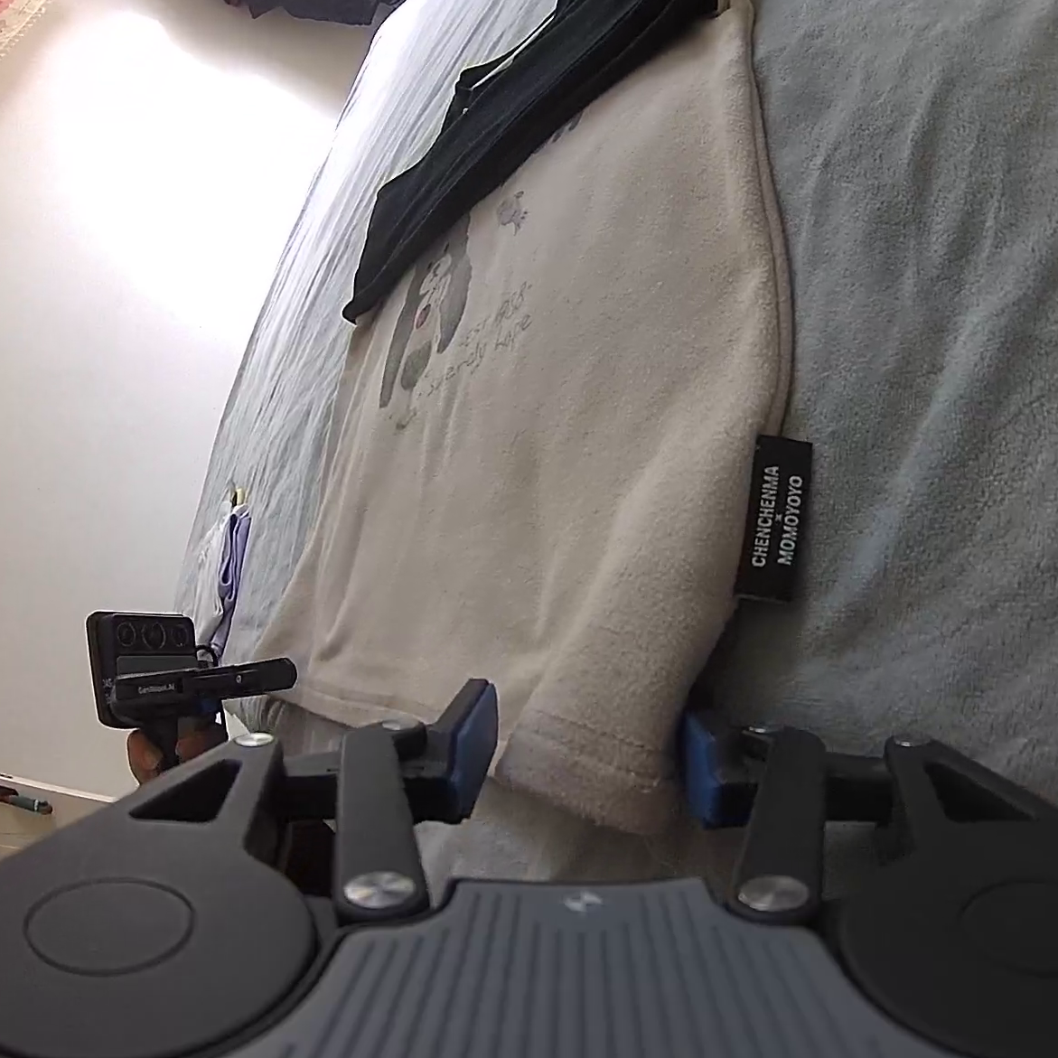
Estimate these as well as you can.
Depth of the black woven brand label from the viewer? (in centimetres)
13.2
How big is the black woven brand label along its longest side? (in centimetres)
3.4
